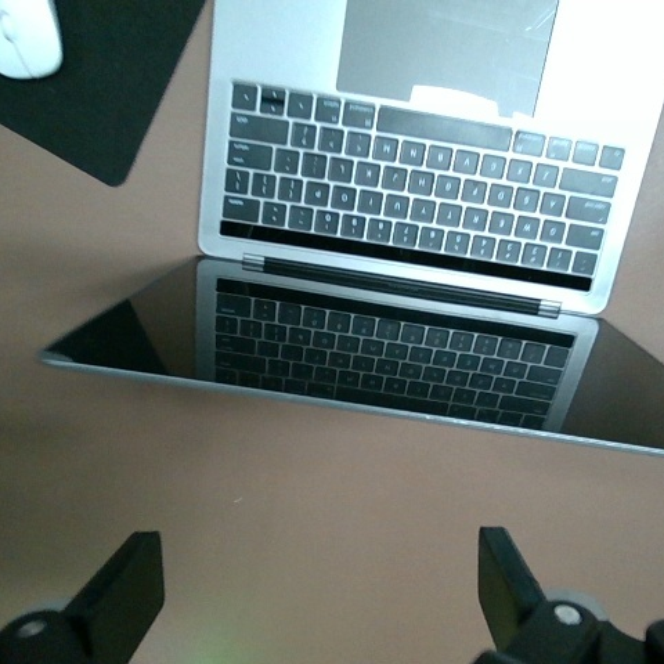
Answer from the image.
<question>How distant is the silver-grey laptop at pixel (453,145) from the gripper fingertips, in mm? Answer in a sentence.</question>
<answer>From the end effector fingertips to the silver-grey laptop at pixel (453,145) it is 292 mm.</answer>
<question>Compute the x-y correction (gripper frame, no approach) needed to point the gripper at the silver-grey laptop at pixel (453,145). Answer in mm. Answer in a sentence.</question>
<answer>The sideways and vertical offset from the gripper's axis to the silver-grey laptop at pixel (453,145) is 76 mm right and 176 mm up.</answer>
